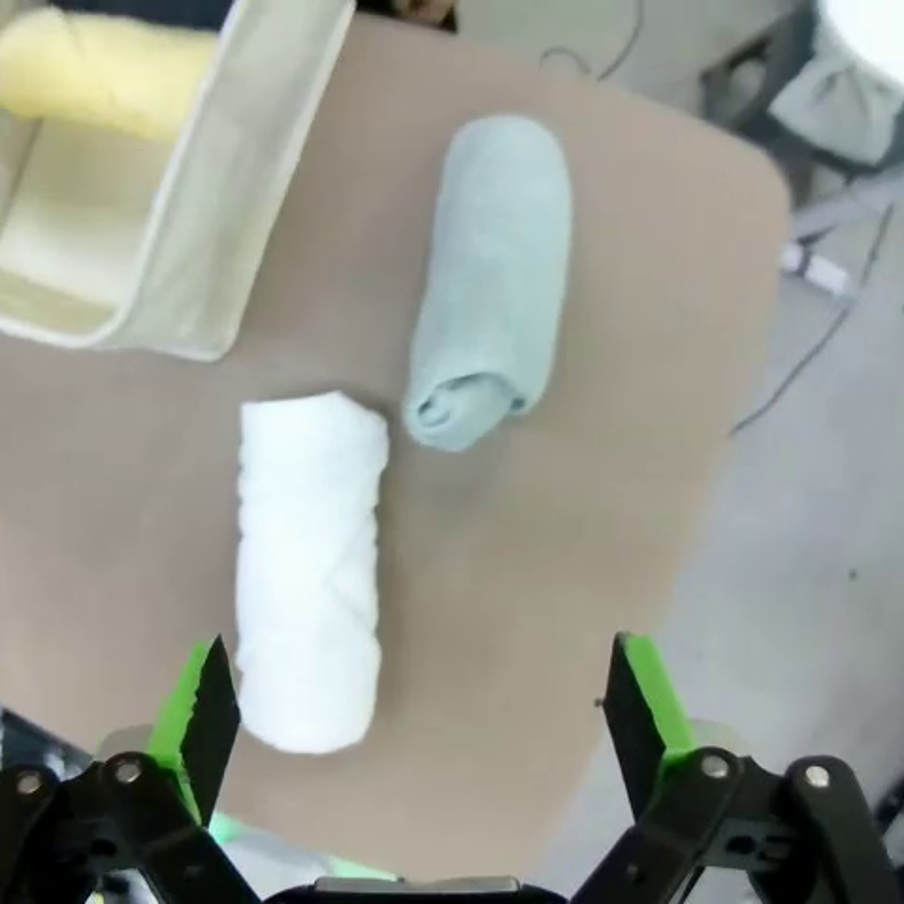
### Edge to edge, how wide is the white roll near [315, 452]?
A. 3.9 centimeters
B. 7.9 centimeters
B.

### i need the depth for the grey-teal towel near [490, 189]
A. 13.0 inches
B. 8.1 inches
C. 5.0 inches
A.

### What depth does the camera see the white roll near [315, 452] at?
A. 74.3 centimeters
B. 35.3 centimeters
B.

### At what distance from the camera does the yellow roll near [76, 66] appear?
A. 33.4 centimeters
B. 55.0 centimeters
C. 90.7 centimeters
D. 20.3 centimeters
A.

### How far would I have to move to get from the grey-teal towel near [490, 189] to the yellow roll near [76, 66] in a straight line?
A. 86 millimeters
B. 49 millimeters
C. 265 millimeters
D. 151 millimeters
C.

